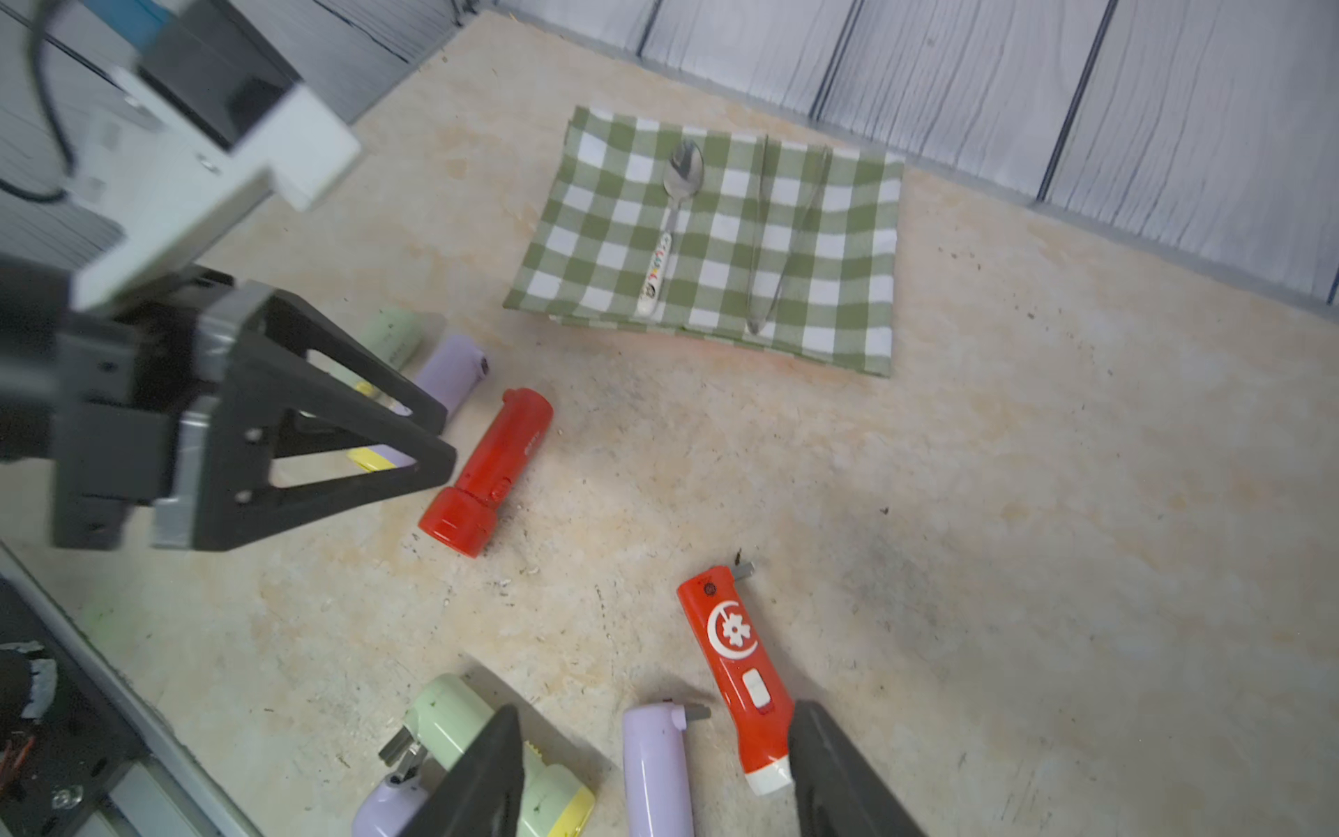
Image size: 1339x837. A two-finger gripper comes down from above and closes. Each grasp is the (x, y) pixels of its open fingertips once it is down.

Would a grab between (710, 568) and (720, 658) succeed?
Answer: No

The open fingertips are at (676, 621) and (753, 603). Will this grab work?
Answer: Yes

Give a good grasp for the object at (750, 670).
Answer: [[697, 686], [780, 647]]

